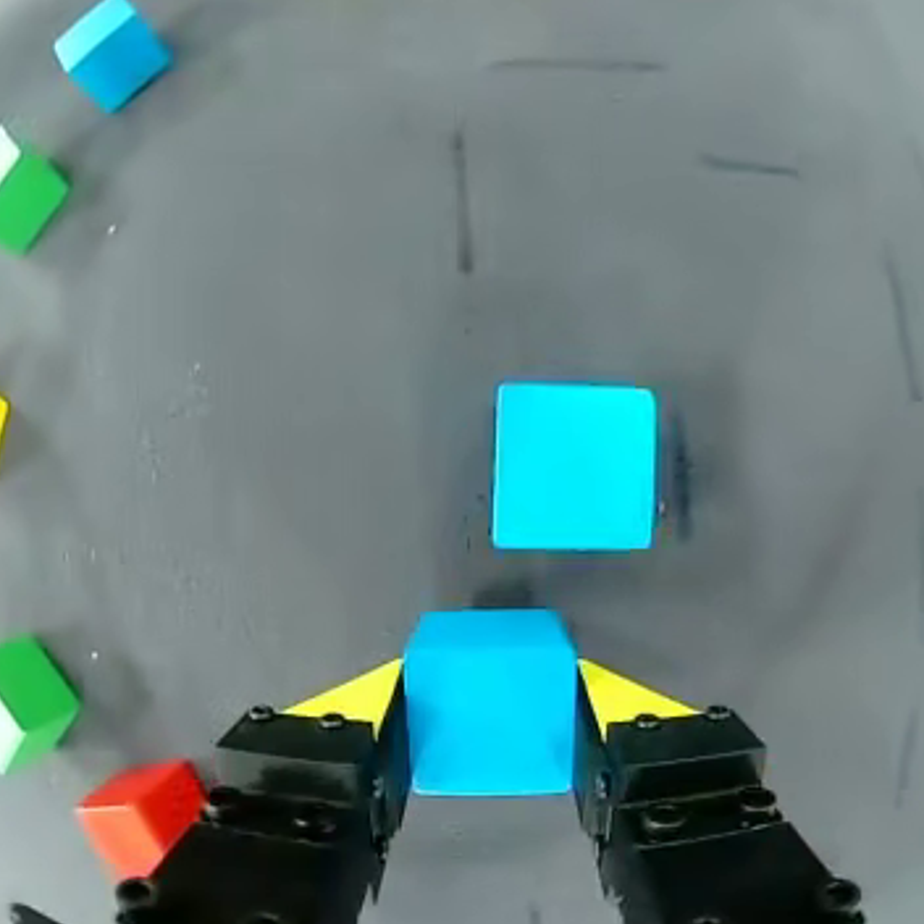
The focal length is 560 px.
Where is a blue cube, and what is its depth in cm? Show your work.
Pixel: (573, 444)
Edge pixels: (574, 384), (574, 549)
Span in pixels = 549 - 384 = 165 px
Actual span ≈ 3.0 cm
Distance from the camera = focal length * actual span / span in pixels = 560 * 3.0 / 165 = 10.2 cm
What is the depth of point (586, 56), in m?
0.131
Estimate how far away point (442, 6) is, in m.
0.131
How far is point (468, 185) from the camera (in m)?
0.129
